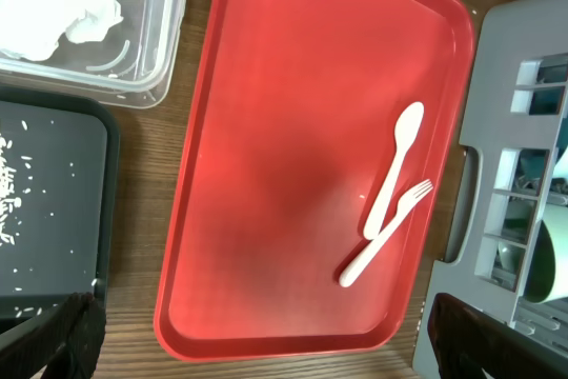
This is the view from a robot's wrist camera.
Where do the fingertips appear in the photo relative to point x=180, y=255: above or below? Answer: In the photo, the fingertips are below point x=180, y=255.
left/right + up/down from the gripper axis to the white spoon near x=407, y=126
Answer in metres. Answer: Move 0.155 m to the right and 0.030 m down.
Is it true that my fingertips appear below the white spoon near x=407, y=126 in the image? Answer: Yes.
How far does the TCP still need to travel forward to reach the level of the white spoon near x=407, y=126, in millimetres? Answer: 298 mm in the pointing direction.
